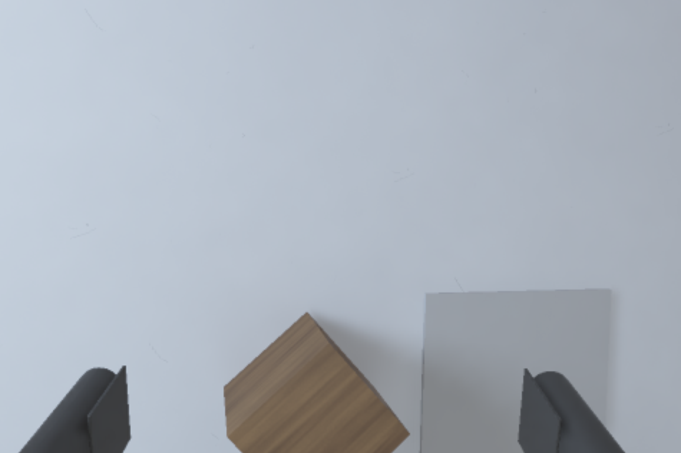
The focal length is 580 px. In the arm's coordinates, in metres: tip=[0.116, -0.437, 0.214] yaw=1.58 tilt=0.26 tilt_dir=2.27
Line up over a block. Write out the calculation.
Block: at (310, 419)
Where the gripper would land: (272, 299)
Error right in the picture ≈ 0.010 m
Error up in the picture ≈ -0.038 m
Picture right, in the arm's axes = (cos(yaw), sin(yaw)) = (cos(1.58), sin(1.58)) = (-0.009, 1.000)
Picture up, in the arm's axes = (-sin(yaw), cos(yaw)) = (-1.000, -0.009)
Move = error right · picture right + error up · picture up = 0.010 · (-0.009, 1.000) + (-0.038) · (-1.000, -0.009) = (0.038, 0.010) m
Goal = tip + move = (0.116, -0.437) + (0.038, 0.010) = (0.154, -0.427) m
Distance to move = √(0.038² + 0.010²) = 0.039 m
Lined up before moving (within 0.02 m)? 0.039 ≥ 0.02, so no
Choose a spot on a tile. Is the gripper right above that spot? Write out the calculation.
Tile: at (489, 379)
Where the gripper would land: (272, 299)
Error right in the picture ≈ 0.115 m
Error up in the picture ≈ -0.046 m
Picture right, in the arm's axes = (cos(yaw), sin(yaw)) = (cos(1.58), sin(1.58)) = (-0.009, 1.000)
Picture up, in the arm's axes = (-sin(yaw), cos(yaw)) = (-1.000, -0.009)
Move = error right · picture right + error up · picture up = 0.115 · (-0.009, 1.000) + (-0.046) · (-1.000, -0.009) = (0.045, 0.115) m
Goal = tip + move = (0.116, -0.437) + (0.045, 0.115) = (0.161, -0.322) m
Distance to move = √(0.045² + 0.115²) = 0.123 m
Lined up (within 0.02 m)? 0.123 ≥ 0.02, so no
